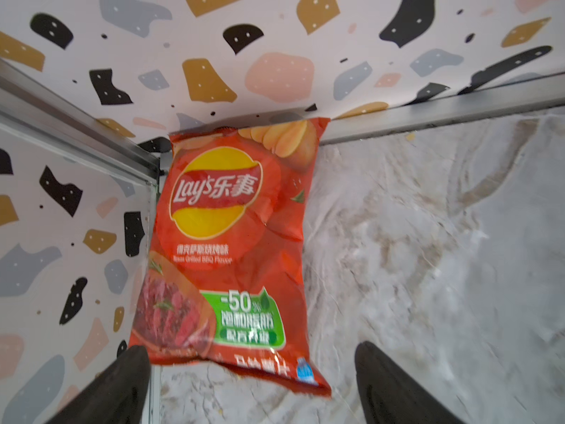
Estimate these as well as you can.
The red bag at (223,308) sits 0.07 metres from the gripper's fingertips.
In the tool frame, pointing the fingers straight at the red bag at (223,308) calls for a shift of 0.02 metres to the left and 0.04 metres down.
